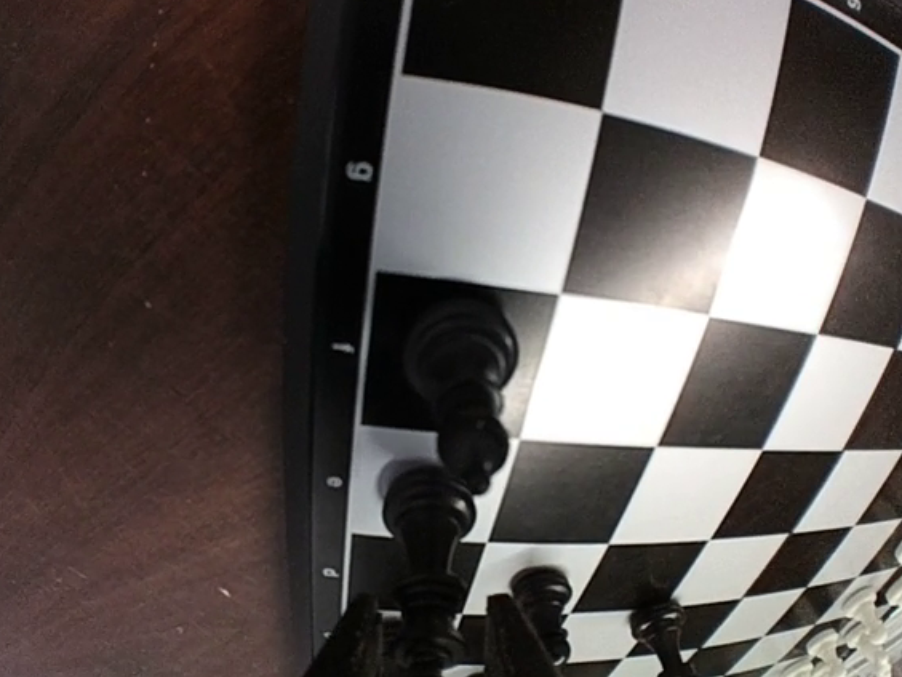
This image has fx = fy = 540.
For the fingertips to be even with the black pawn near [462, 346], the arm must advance 1.5 centimetres.
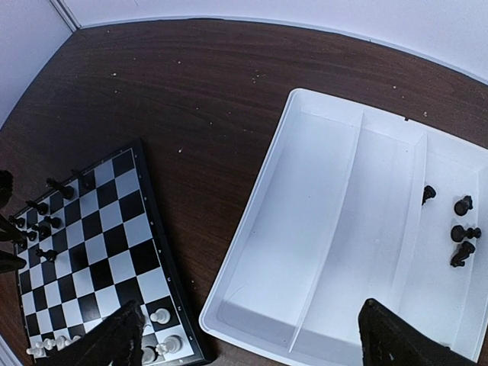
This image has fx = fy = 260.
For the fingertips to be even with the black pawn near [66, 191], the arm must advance 20.2 centimetres.
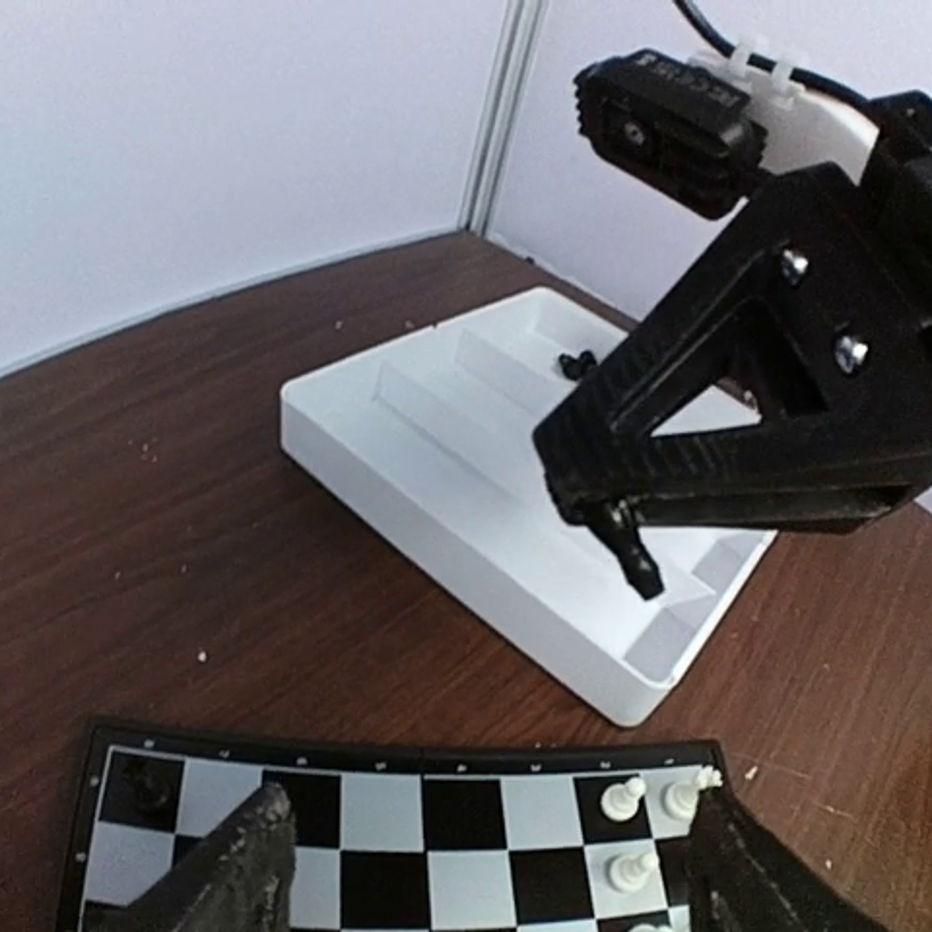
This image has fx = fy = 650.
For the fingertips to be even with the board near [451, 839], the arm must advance 8.7 centimetres.
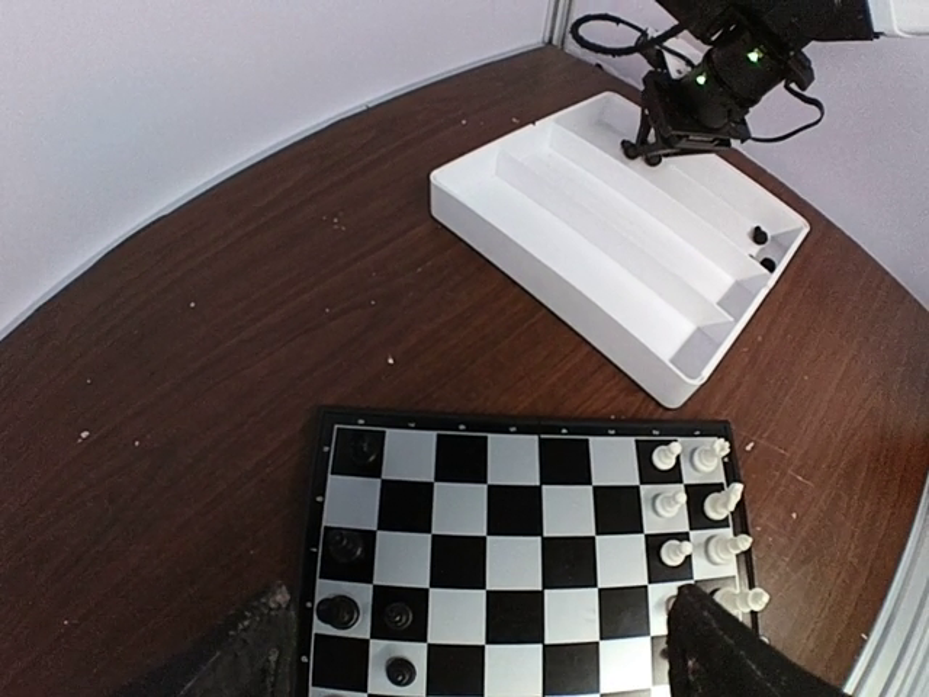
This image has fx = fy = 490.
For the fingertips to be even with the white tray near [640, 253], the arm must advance 32.1 centimetres.
